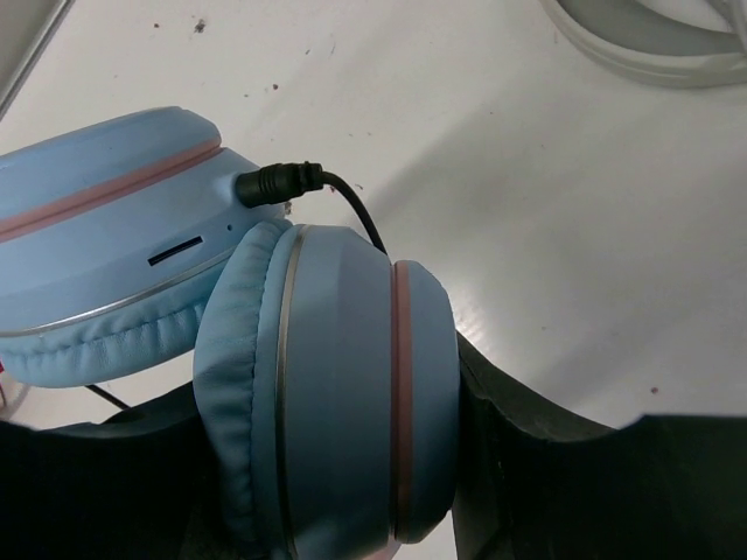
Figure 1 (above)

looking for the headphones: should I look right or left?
left

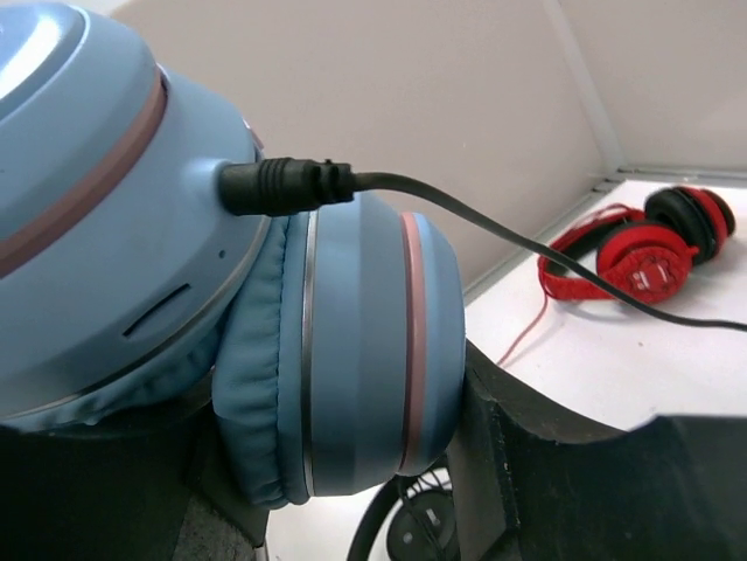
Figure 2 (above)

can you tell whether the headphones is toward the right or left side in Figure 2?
right

